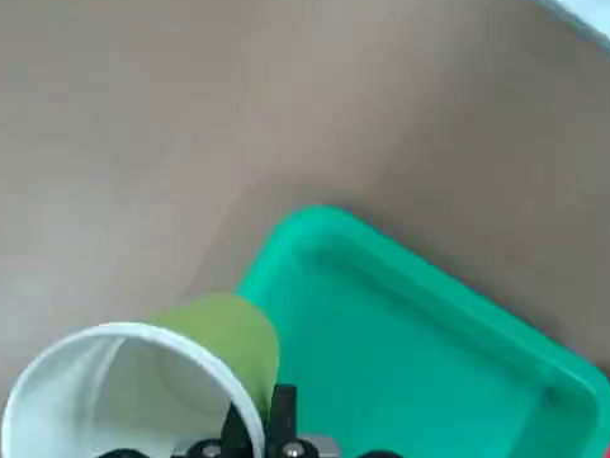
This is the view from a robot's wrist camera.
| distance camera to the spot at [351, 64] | 13.4 in |
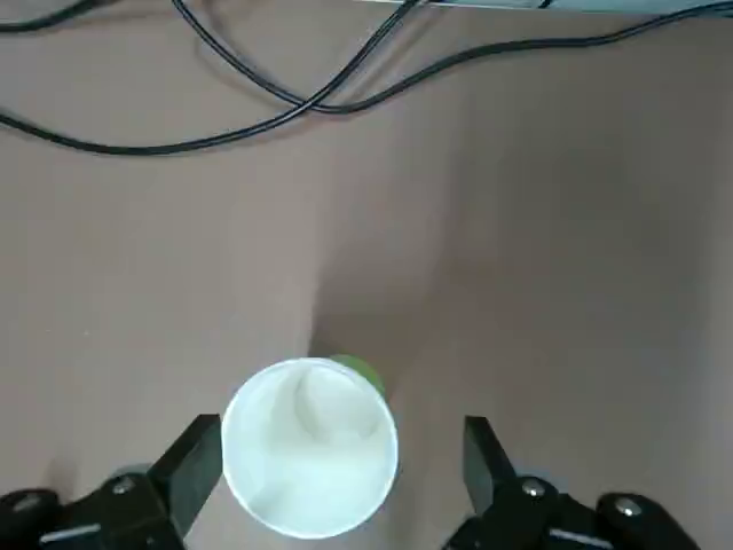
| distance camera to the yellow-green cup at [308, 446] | 9.7 in |
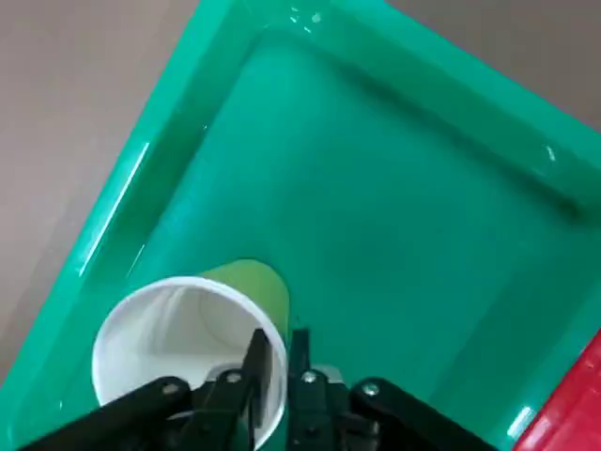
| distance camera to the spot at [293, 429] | 3.2 in |
